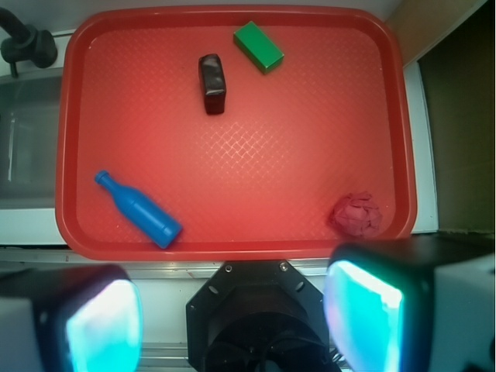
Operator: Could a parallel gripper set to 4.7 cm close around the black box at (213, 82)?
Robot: Yes
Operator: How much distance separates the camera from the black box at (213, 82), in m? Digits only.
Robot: 0.257
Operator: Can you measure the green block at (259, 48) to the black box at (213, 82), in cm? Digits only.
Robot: 8.5
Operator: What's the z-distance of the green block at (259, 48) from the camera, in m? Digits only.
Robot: 0.295
